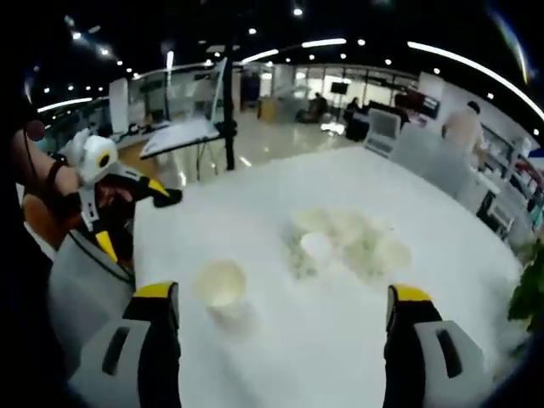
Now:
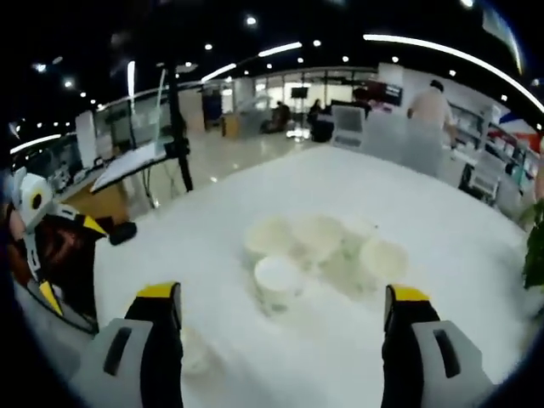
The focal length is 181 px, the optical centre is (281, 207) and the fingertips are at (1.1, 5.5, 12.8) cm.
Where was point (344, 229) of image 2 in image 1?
[367, 224]
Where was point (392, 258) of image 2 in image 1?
[401, 255]
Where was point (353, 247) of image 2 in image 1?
[371, 240]
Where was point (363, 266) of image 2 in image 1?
[377, 255]
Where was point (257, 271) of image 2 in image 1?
[303, 242]
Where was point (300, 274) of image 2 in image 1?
[333, 248]
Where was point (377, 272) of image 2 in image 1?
[387, 262]
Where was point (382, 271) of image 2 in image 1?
[391, 261]
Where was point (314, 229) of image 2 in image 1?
[344, 220]
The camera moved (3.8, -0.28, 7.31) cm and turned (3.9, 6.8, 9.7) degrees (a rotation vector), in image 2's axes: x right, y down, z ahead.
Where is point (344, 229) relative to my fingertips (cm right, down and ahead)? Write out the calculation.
Match in image 1: (367, 224)
Lens distortion: small
Corrected for the turn = (367, 224) rotated by (-3.9, -6.8, -9.7) degrees = (345, 223)
Parallax in y = 223 - 229 = -6 px, too small to triangulate
Depth by eye ≈ 25.0 cm
Right of the camera ≈ 9.2 cm
Down from the camera ≈ 3.2 cm
Offset = (right, down, depth) - fingertips = (9.2, 3.2, 25.0) - (1.1, 5.5, 12.8) = (8.1, -2.3, 12.2) cm
Would closing now pinch that exact spot? no
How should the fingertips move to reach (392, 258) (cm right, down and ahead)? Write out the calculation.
Match in image 1: (401, 255)
Lens distortion: too large to triangulate
Depth by eye ≈ 19.8 cm
Right of the camera ≈ 14.5 cm
Down from the camera ≈ 6.8 cm
Offset = (right, down, depth) - fingertips = (14.5, 6.8, 19.8) - (1.1, 5.5, 12.8) = (13.4, 1.3, 7.0) cm
Would closing now pinch that exact spot? no
